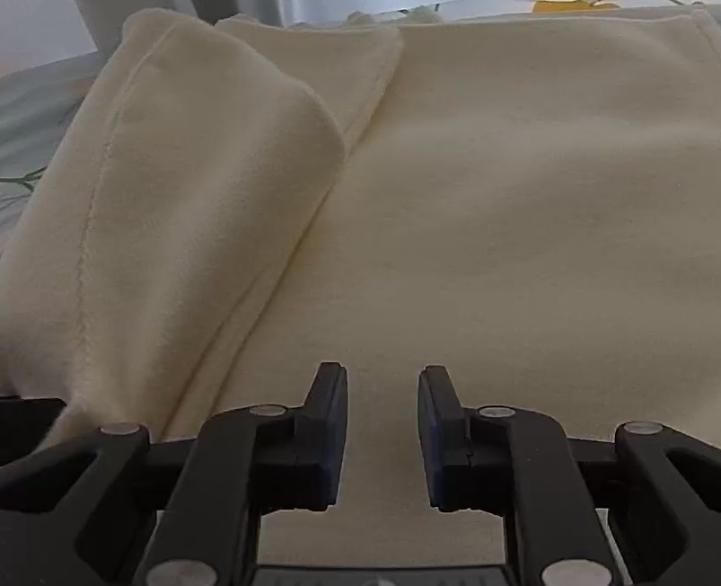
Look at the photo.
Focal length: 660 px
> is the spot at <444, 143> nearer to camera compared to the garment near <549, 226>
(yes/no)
No.
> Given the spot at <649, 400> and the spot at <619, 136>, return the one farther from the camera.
The spot at <619, 136>.
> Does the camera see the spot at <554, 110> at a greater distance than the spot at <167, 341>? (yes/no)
Yes.
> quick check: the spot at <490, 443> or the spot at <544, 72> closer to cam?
The spot at <490, 443>.
